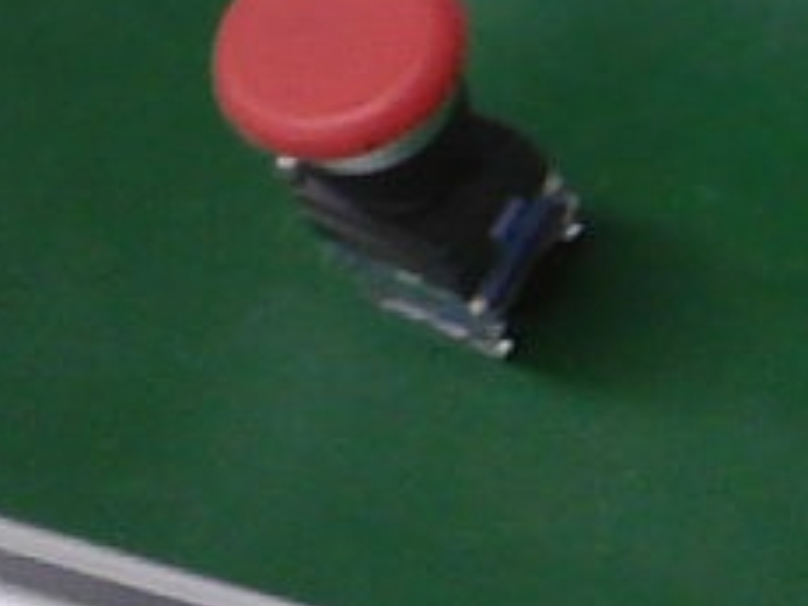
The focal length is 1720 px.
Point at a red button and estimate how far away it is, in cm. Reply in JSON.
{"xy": [344, 40], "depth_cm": 23.0}
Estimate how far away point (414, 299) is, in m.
0.29
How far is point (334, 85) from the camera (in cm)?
22.8
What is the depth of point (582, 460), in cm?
29.4
